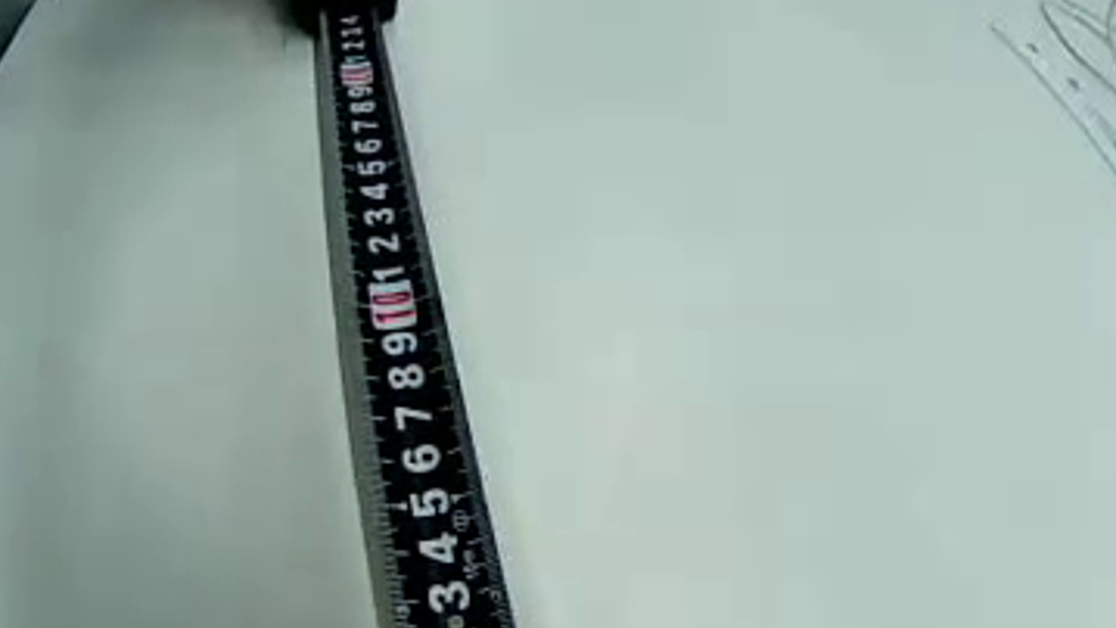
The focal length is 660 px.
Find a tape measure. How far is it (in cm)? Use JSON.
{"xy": [430, 548], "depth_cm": 13.4}
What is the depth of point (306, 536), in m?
0.145
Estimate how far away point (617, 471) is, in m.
0.150
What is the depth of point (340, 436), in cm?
15.6
